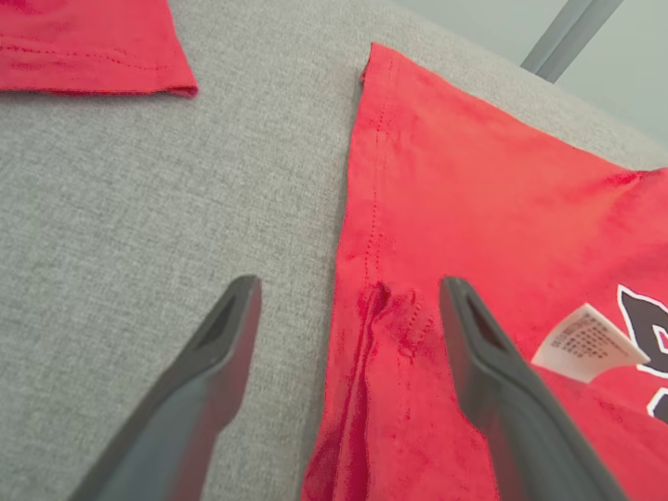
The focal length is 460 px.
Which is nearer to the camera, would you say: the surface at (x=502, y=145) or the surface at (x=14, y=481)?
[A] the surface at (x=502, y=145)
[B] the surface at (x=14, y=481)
B
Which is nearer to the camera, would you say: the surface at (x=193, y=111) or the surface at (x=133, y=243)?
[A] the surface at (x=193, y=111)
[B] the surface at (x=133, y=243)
B
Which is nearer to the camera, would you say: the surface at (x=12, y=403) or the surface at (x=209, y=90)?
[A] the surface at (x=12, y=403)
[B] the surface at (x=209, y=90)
A
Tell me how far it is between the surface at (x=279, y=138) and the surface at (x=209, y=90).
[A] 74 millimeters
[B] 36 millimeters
B
